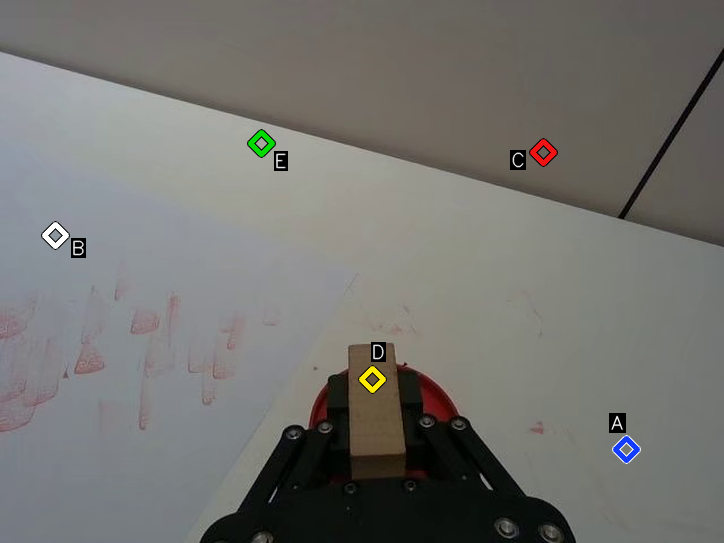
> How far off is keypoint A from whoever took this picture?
20.7 centimeters.
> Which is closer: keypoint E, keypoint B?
Keypoint B.
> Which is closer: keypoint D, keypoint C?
Keypoint D.
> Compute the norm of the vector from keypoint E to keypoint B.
14.7 centimeters.
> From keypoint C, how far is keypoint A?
23.5 centimeters.
